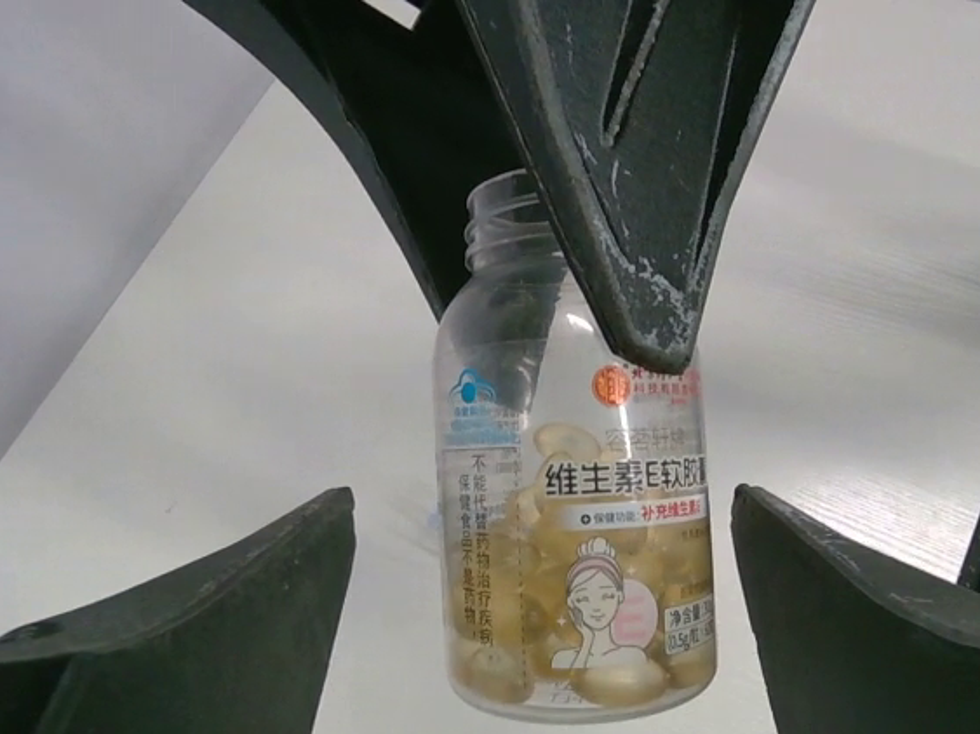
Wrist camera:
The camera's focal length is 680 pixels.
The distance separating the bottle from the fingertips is 4 cm.
